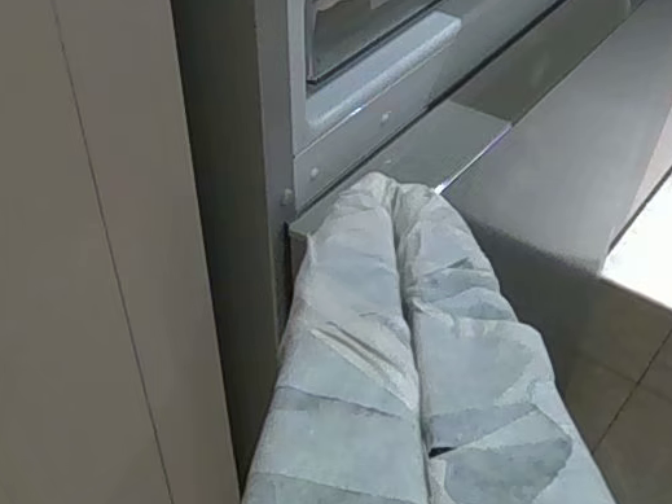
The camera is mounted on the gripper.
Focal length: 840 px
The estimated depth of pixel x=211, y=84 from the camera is 55.7 cm.
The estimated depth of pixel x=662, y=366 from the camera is 131.0 cm.
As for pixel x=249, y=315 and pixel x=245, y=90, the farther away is pixel x=249, y=315.
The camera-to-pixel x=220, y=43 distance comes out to 53.3 cm.
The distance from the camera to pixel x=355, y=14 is 60.8 cm.
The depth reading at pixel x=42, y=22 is 40.6 cm.
